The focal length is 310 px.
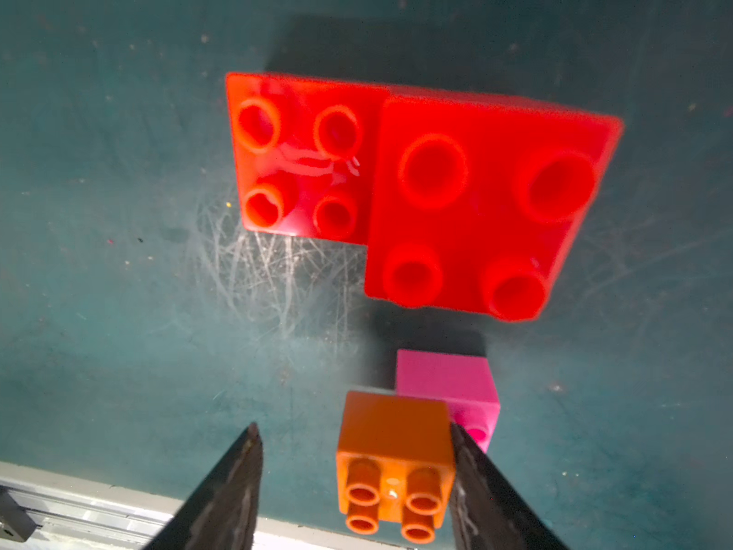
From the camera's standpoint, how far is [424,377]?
10.2 cm

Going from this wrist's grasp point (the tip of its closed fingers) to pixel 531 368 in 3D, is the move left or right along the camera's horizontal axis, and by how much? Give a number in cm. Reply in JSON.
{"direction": "right", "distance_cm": 6.3}

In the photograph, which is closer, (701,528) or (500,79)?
(500,79)

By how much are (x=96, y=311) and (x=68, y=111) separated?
0.237 ft

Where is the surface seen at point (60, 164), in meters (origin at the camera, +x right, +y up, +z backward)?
(-0.095, 0.032, -0.089)

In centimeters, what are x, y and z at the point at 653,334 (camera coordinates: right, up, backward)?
(8.7, -1.7, -10.1)

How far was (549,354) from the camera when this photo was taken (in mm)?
108

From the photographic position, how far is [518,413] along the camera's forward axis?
4.85 inches

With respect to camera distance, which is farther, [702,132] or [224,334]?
[224,334]

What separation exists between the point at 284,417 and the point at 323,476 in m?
0.046

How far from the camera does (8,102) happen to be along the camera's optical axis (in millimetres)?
81

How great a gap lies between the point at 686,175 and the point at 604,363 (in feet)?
0.189

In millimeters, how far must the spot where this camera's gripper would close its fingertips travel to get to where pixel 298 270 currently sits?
53

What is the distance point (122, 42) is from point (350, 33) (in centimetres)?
5.8

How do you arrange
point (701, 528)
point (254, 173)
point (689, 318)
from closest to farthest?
point (254, 173), point (689, 318), point (701, 528)

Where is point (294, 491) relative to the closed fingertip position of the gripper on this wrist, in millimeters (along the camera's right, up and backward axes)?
(-34, -63, -75)

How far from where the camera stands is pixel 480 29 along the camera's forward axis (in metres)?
0.066

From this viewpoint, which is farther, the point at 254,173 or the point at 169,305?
the point at 169,305

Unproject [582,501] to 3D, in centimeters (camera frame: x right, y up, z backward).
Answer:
(9.6, -9.4, -14.7)

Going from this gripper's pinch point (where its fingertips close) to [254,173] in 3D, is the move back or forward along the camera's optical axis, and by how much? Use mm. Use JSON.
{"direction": "back", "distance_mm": 30}

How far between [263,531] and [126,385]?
0.410ft

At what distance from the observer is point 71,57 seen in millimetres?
74

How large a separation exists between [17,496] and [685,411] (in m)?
0.392

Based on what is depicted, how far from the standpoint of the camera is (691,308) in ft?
0.313

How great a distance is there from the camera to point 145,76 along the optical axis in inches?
2.97

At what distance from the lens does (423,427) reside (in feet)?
0.290

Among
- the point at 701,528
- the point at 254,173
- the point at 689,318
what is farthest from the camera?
the point at 701,528
